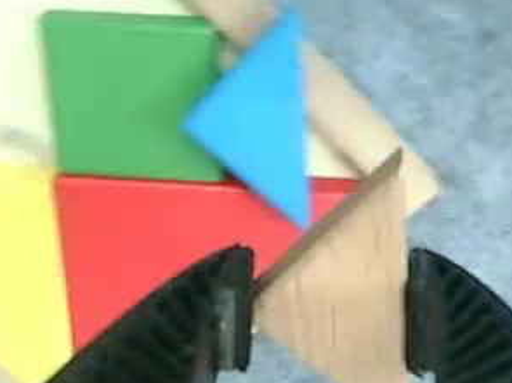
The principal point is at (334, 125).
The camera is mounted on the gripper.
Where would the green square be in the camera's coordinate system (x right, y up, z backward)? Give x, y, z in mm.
[-43, 10, -162]
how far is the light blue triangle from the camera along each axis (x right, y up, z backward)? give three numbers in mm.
[-18, 0, -159]
